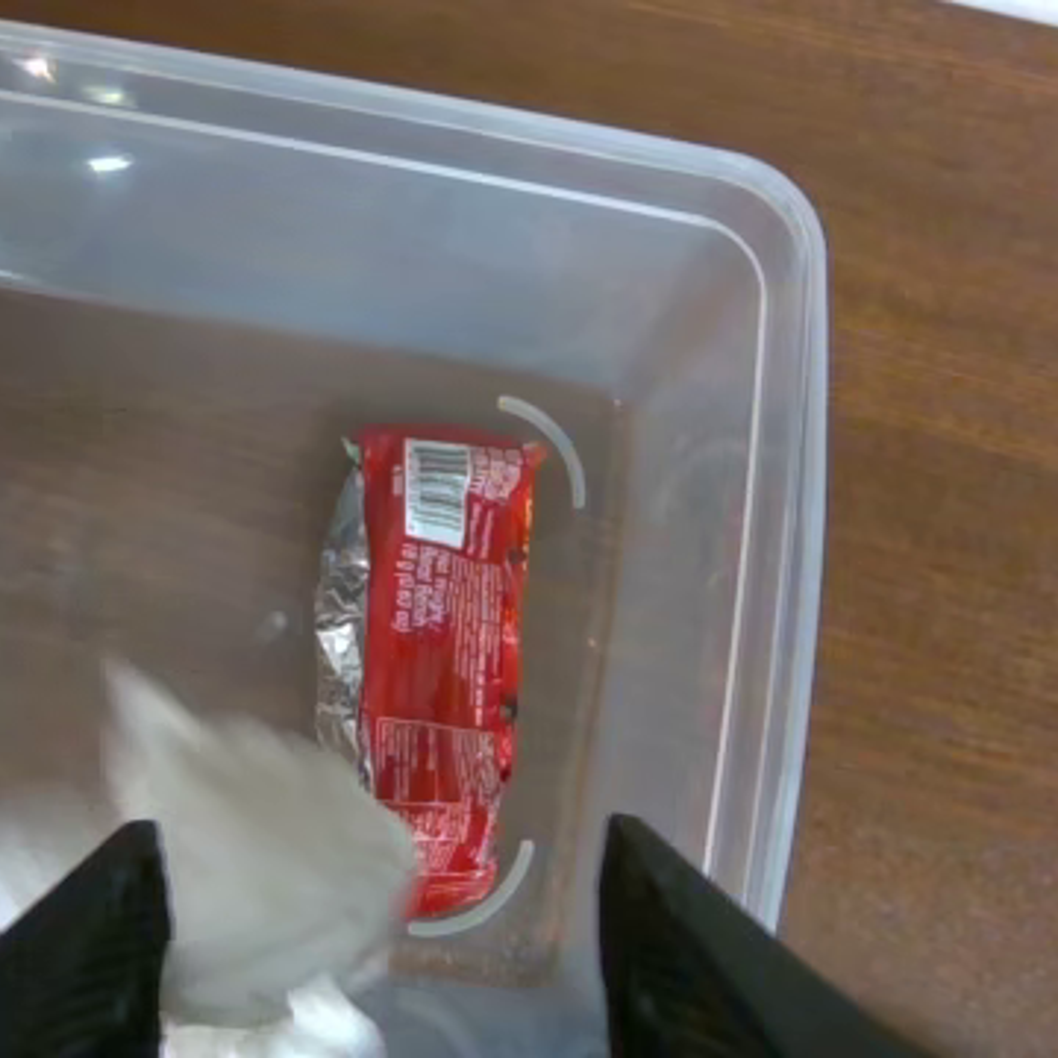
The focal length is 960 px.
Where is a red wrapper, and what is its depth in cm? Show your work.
Pixel: (442, 474)
Edge pixels: (451, 430), (451, 909)
Size in the image = 909 - 430 = 479 px
True size ~ 12.2 cm
Distance from the camera = focal length * true size / size in the image = 960 * 12.2 / 479 = 24.5 cm
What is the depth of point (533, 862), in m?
0.249
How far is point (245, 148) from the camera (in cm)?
20.3
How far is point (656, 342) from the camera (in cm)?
23.6
